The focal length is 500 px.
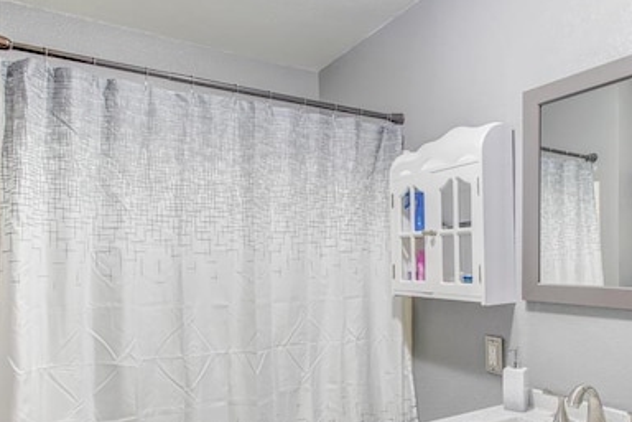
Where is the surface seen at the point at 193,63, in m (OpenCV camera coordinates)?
(-0.62, -0.74, 2.67)

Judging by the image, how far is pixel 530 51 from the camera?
1703 millimetres

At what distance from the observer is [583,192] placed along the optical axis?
151 centimetres

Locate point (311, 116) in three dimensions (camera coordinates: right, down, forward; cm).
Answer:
(-1, -38, 209)

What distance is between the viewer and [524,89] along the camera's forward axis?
1.71 meters

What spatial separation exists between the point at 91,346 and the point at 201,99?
936 mm

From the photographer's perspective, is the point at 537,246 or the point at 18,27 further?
the point at 18,27

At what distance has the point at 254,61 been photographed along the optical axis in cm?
285

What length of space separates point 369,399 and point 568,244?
105 centimetres

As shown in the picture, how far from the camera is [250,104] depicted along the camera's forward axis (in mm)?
1980

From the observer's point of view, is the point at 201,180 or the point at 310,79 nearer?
the point at 201,180

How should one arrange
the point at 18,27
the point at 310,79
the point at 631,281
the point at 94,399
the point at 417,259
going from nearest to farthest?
the point at 631,281
the point at 94,399
the point at 417,259
the point at 18,27
the point at 310,79

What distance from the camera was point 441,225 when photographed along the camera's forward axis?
1.80 meters

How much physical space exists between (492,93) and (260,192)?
0.93m

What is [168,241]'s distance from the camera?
5.81 ft

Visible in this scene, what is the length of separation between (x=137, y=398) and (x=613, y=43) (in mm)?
1846

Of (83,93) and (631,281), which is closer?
(631,281)

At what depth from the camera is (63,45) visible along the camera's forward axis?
94.1 inches

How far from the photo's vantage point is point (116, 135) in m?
1.75

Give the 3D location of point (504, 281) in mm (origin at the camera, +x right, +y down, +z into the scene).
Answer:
(643, 240, 1658)

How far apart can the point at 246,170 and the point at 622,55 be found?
4.21 ft

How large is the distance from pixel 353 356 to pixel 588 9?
1.48 meters

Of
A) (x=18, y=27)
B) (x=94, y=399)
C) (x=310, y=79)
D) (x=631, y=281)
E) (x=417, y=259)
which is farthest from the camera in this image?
(x=310, y=79)
